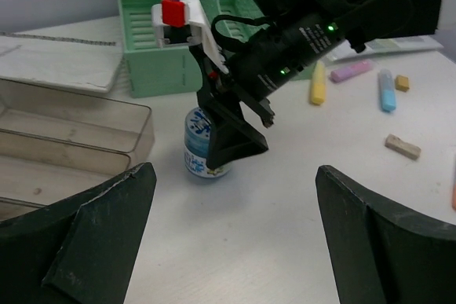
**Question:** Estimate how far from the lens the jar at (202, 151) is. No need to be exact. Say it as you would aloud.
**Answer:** Three hundred seventy-four millimetres.

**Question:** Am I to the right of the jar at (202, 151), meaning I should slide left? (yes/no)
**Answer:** Yes.

